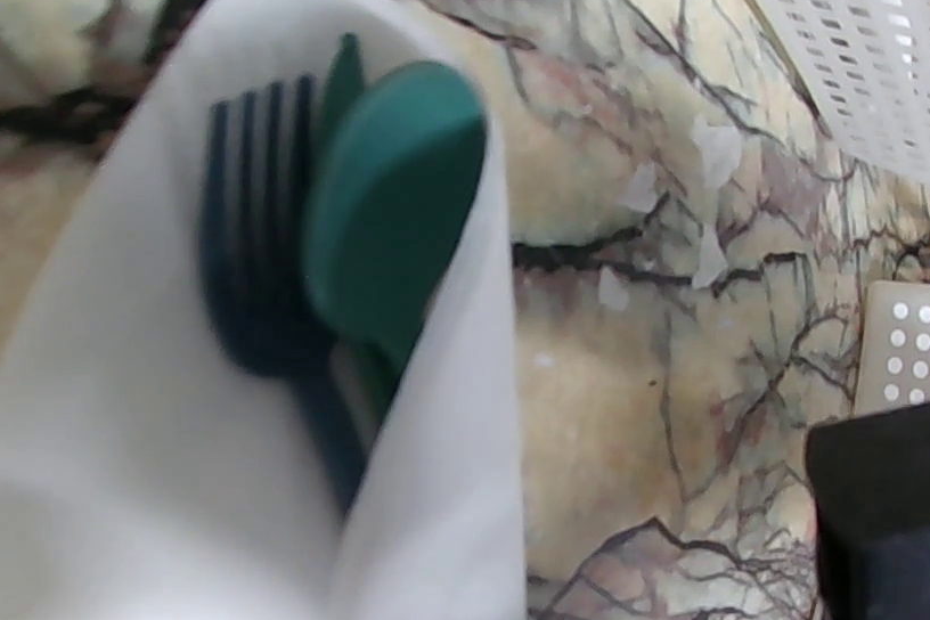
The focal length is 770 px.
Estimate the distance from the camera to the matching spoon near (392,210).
roughly 12.0 centimeters
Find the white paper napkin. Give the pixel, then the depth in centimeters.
(158,570), 11.3 centimeters
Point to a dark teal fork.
(257,225)
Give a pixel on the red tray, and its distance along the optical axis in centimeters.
not visible
